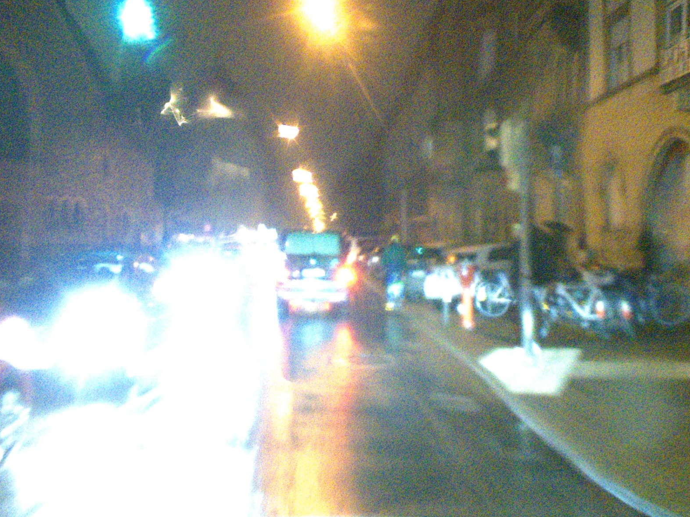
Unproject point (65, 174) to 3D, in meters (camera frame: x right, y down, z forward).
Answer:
(-17.67, -5.03, 44.70)

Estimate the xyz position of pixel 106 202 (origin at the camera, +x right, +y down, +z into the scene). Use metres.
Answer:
(-16.71, -3.76, 49.67)

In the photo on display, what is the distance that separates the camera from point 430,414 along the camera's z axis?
640 cm

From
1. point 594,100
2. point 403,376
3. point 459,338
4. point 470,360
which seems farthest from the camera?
point 594,100

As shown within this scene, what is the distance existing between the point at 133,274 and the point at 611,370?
6089 mm

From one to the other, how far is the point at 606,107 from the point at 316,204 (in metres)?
53.9

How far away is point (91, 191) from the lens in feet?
154

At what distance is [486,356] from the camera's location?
9.07m

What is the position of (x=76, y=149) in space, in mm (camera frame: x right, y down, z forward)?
(-17247, -6683, 45494)

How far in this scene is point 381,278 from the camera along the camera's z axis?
661 inches

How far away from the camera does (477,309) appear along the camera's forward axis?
1359cm

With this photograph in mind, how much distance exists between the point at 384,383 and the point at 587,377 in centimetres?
224

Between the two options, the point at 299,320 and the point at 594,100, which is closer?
the point at 299,320

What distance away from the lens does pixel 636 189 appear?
19527mm

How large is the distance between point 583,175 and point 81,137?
33597mm

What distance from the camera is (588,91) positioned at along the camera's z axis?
75.7ft

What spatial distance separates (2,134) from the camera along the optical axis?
1607 inches

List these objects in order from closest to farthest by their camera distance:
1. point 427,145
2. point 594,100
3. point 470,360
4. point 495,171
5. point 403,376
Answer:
point 403,376 → point 470,360 → point 594,100 → point 495,171 → point 427,145

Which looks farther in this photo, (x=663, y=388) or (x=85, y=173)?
(x=85, y=173)

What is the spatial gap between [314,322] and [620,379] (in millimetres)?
9492

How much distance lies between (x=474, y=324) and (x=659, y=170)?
30.2 ft

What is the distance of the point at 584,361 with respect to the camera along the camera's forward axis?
8555mm

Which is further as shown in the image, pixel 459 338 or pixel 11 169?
pixel 11 169
